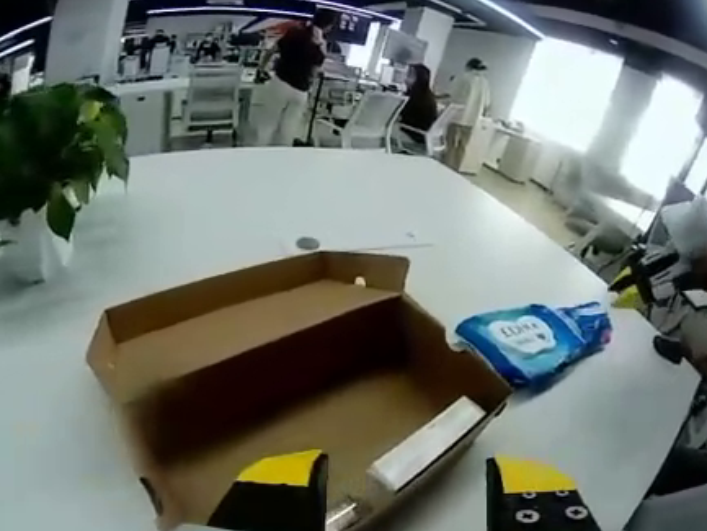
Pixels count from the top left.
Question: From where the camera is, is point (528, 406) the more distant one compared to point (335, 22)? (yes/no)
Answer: no

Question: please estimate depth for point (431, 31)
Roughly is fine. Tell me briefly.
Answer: Maybe 4.6 meters.

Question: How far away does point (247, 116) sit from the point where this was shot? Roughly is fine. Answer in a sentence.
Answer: Point (247, 116) sits about 2.6 meters away.

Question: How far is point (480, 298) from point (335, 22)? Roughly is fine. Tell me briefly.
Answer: Around 3.1 meters.

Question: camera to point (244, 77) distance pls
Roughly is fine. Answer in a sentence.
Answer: I'd estimate 2.7 meters.

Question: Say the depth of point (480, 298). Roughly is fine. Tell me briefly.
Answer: Around 0.5 meters.

